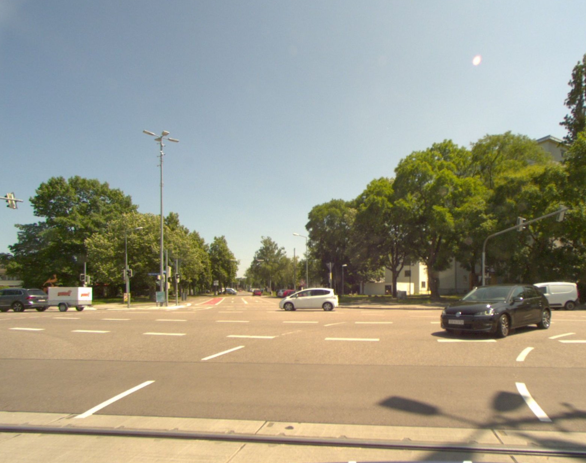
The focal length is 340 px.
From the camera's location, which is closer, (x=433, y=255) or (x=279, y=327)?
(x=279, y=327)

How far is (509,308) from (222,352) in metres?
7.82

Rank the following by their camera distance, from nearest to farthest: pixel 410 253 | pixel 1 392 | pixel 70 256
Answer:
1. pixel 1 392
2. pixel 410 253
3. pixel 70 256

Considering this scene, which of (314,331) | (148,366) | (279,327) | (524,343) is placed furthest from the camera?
(279,327)

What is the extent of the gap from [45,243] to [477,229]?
6652cm

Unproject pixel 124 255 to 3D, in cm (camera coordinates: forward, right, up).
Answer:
(5154, -2218, -371)

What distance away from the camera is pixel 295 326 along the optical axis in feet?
42.7

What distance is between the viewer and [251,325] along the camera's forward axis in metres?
13.8

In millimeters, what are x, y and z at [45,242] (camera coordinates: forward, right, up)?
(64270, -39233, -2634)

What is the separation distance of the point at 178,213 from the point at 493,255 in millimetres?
49313

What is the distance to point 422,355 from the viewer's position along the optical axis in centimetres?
707

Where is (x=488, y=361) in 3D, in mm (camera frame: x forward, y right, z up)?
(6203, 4106, -2664)

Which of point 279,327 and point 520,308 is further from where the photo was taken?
point 279,327

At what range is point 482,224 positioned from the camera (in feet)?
84.9

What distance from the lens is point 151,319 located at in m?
17.7

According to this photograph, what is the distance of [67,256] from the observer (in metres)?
62.5

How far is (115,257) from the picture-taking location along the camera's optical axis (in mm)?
49075

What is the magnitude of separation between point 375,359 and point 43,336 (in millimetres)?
11245

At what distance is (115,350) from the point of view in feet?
30.7

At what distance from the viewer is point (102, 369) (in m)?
7.28

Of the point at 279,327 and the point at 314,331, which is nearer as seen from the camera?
the point at 314,331

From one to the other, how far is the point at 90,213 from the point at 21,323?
55619 mm

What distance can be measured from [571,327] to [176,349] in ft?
42.3
